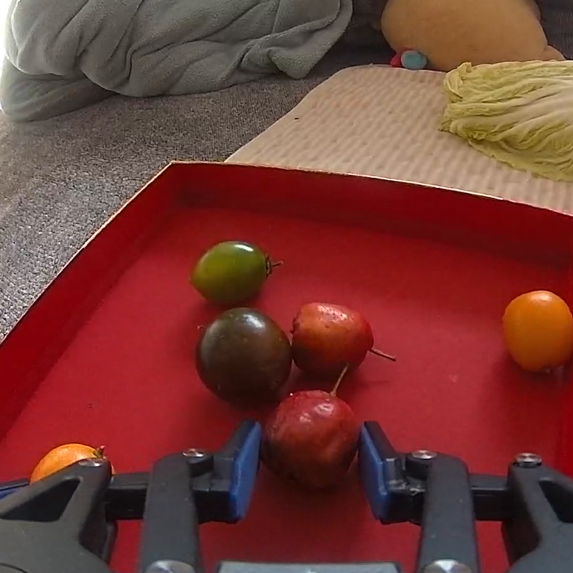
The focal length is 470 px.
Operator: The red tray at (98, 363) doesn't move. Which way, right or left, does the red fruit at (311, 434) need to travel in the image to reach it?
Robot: Left.
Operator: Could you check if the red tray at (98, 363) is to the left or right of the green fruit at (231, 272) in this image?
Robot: Left.
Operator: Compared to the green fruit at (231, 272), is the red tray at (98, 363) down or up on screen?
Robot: Down.
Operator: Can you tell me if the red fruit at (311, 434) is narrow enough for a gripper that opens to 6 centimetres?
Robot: Yes.
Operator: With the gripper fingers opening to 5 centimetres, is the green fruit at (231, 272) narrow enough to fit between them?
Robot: Yes.
